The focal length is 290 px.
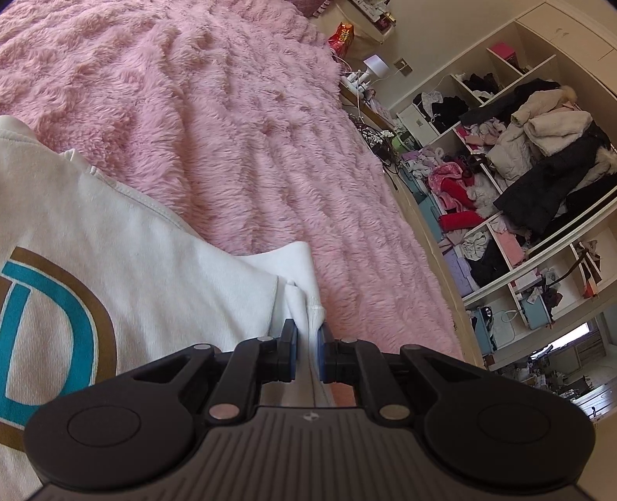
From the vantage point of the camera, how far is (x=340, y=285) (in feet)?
0.93

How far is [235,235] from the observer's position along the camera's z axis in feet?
0.73

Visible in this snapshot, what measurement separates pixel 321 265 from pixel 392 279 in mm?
140

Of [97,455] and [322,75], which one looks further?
[322,75]

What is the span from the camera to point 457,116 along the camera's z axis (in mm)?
1894

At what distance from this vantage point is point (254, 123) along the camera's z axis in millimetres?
358

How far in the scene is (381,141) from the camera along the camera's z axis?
1042 mm

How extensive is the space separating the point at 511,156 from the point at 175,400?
79.82 inches

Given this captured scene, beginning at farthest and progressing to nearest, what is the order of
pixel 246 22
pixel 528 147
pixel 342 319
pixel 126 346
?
pixel 528 147
pixel 246 22
pixel 342 319
pixel 126 346

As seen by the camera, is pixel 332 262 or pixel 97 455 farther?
pixel 332 262

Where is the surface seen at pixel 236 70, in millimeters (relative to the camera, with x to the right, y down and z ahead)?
(-130, -328, 446)

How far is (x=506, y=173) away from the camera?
1502 mm

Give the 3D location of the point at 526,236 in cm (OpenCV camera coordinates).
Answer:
(131.4, -9.4, 139.1)

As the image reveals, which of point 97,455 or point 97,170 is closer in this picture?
point 97,455

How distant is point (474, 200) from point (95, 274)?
1965 millimetres

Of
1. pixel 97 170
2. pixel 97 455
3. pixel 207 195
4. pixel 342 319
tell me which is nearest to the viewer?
pixel 97 455

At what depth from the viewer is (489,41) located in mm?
1583

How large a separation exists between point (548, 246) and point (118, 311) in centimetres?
181.7

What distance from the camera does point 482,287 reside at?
144.9cm

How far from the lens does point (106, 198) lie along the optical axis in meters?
0.14

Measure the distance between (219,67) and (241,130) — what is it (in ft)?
0.61

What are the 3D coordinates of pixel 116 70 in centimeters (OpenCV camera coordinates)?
(-20.9, -19.9, 21.9)

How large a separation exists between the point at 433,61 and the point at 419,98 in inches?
14.34
